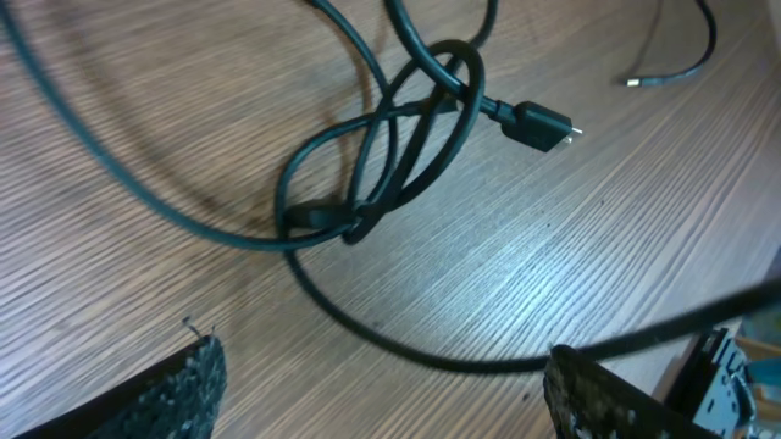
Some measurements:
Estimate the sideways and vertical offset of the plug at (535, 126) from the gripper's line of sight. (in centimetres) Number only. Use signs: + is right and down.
[5.2, -4.1]

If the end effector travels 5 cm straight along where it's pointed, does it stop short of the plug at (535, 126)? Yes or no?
Yes.

